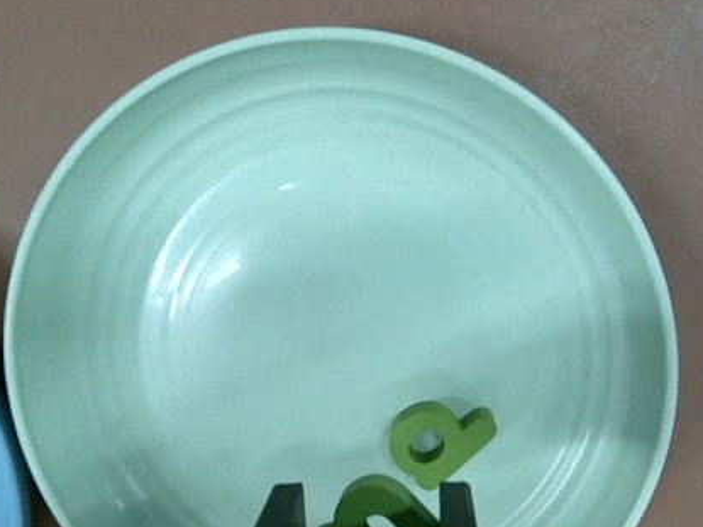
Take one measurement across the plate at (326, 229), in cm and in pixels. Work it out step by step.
True span ≈ 19.1 cm
Opposite edges: (8, 318), (668, 299)
Span in the image = √((668 - 8)² + (318 - 299)²) = 660 px
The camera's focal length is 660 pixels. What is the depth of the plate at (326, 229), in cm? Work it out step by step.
Distance = focal length × true span / span in the image = 660 × 19.1 / 660 = 19.1 cm
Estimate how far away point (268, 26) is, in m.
0.202
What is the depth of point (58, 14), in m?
0.207
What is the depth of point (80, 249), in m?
0.202
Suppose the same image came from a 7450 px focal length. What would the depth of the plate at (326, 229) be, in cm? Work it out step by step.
Distance = focal length × true span / span in the image = 7450 × 19.1 / 660 = 215.6 cm
